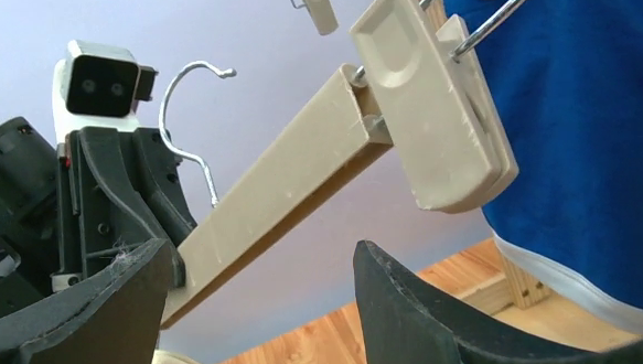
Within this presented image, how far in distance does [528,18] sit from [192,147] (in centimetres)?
54.2

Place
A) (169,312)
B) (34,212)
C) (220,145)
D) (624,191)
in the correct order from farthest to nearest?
(220,145) > (34,212) > (624,191) > (169,312)

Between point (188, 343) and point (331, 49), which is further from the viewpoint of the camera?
point (188, 343)

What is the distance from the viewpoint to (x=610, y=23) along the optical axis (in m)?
0.225

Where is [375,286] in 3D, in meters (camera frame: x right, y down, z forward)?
(0.013, 0.026, 0.119)

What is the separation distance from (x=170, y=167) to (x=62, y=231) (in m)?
0.073

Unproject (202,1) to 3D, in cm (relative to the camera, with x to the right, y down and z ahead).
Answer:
(-16.8, -25.2, 65.4)

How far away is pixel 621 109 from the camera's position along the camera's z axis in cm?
23.5

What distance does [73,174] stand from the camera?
26.5 cm

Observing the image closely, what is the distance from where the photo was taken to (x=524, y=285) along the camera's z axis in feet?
2.117

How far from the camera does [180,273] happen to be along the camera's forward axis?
0.674ft

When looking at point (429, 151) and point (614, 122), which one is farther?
point (614, 122)

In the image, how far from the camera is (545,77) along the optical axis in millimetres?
253

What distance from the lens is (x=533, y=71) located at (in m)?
0.257

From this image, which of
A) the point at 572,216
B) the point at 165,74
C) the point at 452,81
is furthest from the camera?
the point at 165,74

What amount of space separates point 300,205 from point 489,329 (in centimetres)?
7.5

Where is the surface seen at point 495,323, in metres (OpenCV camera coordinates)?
(0.031, 0.026, 0.088)

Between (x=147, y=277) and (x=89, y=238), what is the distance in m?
0.158

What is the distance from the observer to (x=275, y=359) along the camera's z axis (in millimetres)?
727

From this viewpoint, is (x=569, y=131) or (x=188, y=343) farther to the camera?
(x=188, y=343)

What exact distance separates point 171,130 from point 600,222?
573 millimetres

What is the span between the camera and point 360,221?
806mm

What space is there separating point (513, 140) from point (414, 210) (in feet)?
1.820
